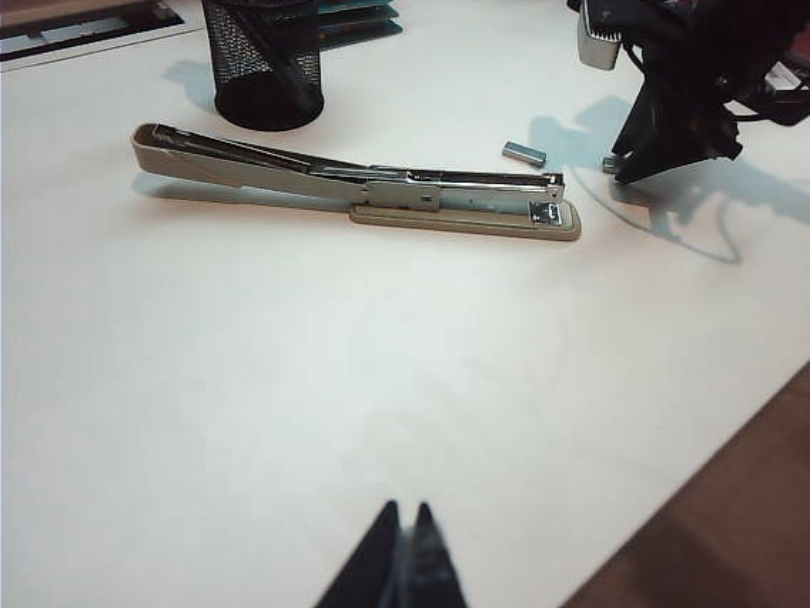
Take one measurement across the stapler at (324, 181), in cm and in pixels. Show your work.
Physical size ≈ 29.3 cm
Endpoints: (137, 158), (577, 213)
Size in pixels = √((577 − 137)² + (213 − 158)²) = 443 px
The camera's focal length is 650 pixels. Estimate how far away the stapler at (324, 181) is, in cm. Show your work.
Distance from the camera = focal length × physical size ÷ size in pixels = 650 × 29.3 ÷ 443 = 43.0 cm
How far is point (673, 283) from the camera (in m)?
0.436
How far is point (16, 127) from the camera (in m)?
0.460
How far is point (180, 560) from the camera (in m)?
0.277
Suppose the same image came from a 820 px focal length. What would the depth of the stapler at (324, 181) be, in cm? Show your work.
Distance from the camera = focal length × physical size ÷ size in pixels = 820 × 29.3 ÷ 443 = 54.2 cm
